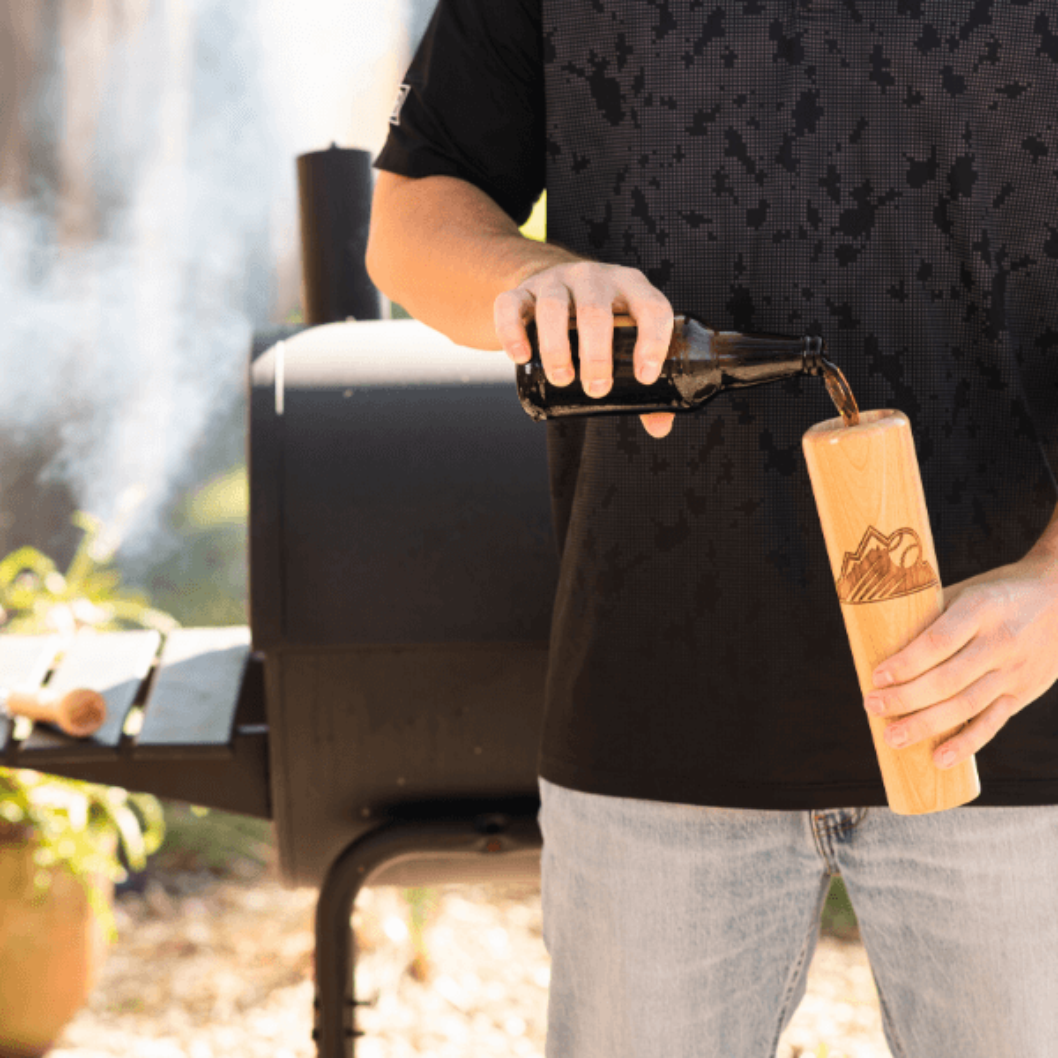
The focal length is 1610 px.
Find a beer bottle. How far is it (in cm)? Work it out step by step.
Position in the image: (679, 371)
Endpoints: (521, 388), (824, 350)
Span in the image = sqrt((824 - 521)^2 + (388 - 350)^2) = 305 px
True span: about 22.3 cm
Depth = focal length * true span / span in the image = 1610 * 22.3 / 305 = 117.7 cm
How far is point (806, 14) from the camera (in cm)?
135.2
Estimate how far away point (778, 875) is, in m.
1.353
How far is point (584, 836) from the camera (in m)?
1.388
